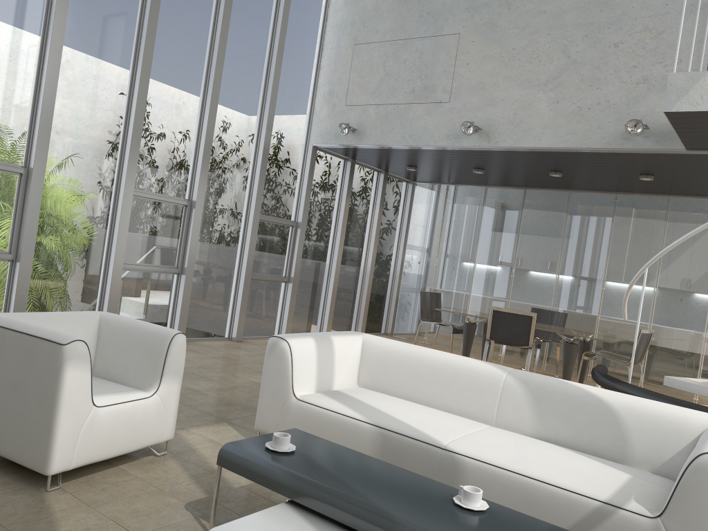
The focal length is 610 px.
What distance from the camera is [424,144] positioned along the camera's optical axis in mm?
7341

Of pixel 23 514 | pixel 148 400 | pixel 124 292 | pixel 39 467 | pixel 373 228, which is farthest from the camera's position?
pixel 373 228

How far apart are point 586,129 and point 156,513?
5406 millimetres

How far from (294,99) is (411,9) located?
1.86m

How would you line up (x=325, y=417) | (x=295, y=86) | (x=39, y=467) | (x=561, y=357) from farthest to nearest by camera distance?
(x=561, y=357)
(x=295, y=86)
(x=325, y=417)
(x=39, y=467)

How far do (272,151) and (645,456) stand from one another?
5915 mm

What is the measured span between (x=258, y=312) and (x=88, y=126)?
10.5 feet

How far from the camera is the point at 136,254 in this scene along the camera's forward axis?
648 cm

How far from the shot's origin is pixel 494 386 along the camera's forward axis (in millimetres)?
3708

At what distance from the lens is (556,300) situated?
29.7ft

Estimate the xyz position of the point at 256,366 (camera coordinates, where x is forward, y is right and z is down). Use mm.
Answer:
(6315, -1000, 1036)

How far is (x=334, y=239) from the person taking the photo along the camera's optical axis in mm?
9159

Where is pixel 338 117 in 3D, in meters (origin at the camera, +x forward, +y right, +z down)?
(8.13, -0.21, -1.96)

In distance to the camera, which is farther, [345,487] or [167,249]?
[167,249]

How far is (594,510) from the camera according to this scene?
2664mm

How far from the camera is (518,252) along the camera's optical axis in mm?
9391

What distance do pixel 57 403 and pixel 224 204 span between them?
483cm

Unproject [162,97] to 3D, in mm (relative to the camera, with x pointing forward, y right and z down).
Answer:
(6500, -2027, -1785)

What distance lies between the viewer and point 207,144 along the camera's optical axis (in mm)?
6906

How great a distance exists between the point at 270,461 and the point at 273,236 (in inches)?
229

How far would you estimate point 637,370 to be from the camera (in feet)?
27.4

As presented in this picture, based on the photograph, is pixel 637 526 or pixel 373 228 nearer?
pixel 637 526

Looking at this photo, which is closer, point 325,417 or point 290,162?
point 325,417
